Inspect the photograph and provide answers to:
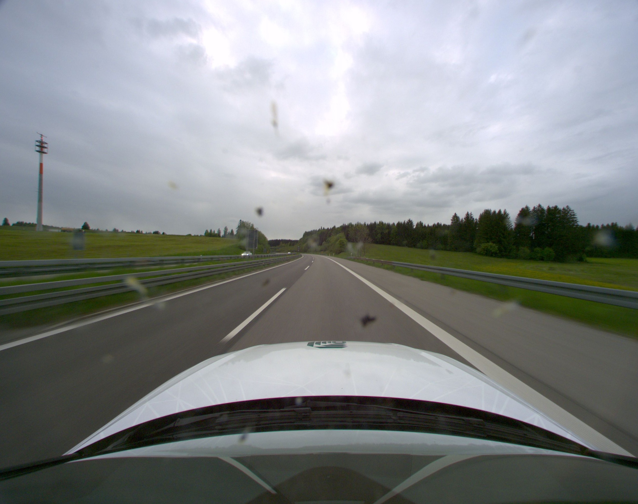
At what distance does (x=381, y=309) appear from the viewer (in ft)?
20.5

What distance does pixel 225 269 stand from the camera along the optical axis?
15535 millimetres

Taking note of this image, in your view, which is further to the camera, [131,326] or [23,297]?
[23,297]

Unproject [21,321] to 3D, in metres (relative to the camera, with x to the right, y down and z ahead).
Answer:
(-6.69, 1.54, 5.28)

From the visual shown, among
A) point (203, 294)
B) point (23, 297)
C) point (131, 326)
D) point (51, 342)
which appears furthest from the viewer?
point (203, 294)

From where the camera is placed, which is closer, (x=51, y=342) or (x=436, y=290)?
(x=51, y=342)

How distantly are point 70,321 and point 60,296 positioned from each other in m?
0.72

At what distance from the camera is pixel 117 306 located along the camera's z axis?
706 cm

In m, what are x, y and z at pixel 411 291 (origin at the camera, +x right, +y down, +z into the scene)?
(3.34, 1.53, 9.06)

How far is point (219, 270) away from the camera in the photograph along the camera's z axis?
14.5 meters

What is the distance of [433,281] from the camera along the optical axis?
458 inches

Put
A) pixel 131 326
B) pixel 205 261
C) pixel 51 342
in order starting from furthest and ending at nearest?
pixel 205 261 > pixel 131 326 > pixel 51 342

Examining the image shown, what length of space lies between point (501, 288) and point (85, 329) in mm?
11148

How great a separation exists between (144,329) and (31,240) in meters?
89.7

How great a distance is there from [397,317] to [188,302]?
21.4 ft

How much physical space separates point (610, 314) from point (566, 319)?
2.18 ft

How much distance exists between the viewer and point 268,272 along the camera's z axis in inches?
792

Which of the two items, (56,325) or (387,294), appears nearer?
(56,325)

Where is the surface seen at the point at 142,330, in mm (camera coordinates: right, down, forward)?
(-3724, 1632, 4913)

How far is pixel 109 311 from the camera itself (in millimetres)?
6634

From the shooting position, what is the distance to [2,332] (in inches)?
197

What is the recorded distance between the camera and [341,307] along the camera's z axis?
21.7 ft

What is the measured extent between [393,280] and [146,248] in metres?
73.8
